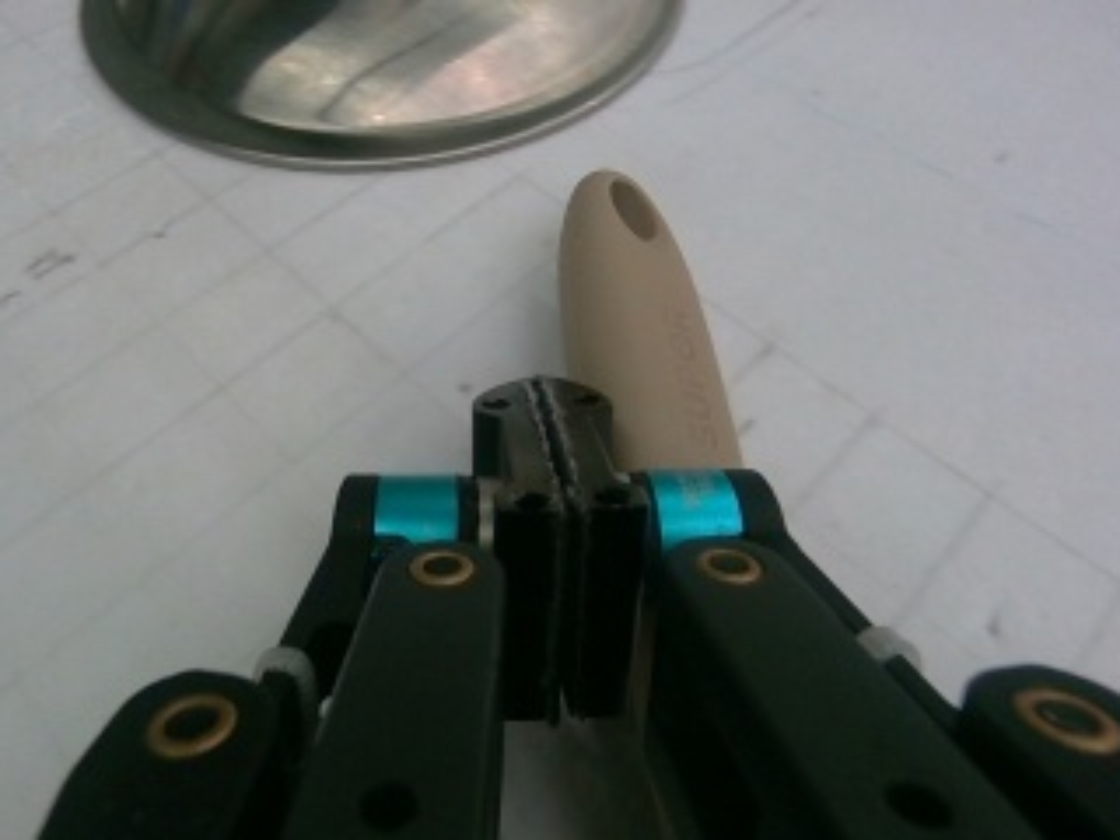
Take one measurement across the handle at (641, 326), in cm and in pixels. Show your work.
Actual size ≈ 1.9 cm
Edges: (568, 347), (703, 309)
Size in the image = √((703 - 568)² + (347 - 309)²) = 140 px
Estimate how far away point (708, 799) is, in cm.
6.2
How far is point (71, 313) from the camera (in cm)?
13.5
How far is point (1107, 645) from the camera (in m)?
0.100
